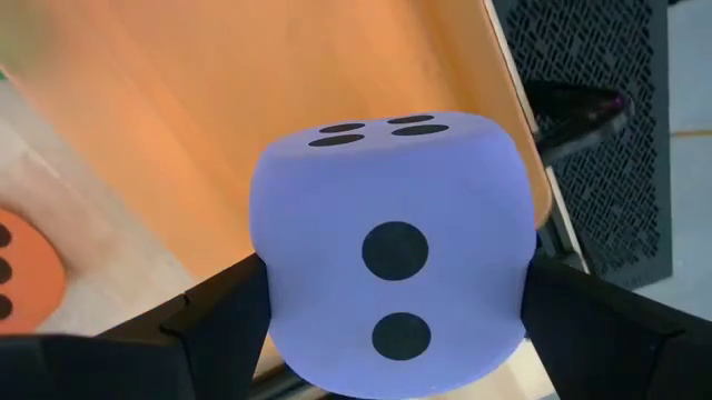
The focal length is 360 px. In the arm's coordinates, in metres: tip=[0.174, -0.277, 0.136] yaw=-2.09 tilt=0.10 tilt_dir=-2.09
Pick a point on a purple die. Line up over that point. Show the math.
Purple die: at (389, 250)
Spot straight below the gripper: (392, 263)
Error right in the picture ≈ -0.003 m
Error up in the picture ≈ 0.012 m
Picture right, in the arm's axes = (cos(yaw), sin(yaw)) = (cos(-2.09), sin(-2.09)) = (-0.496, -0.868)
Picture up, in the arm's axes = (-sin(yaw), cos(yaw)) = (0.868, -0.496)
Move = error right · picture right + error up · picture up = -0.003 · (-0.496, -0.868) + 0.012 · (0.868, -0.496) = (0.012, -0.003) m
Target = tip + move = (0.174, -0.277) + (0.012, -0.003) = (0.186, -0.280) m
Length of the move = √(0.012² + (-0.003)²) = 0.012 m
Lined up already (within 0.02 m)? 0.012 < 0.02, so yes
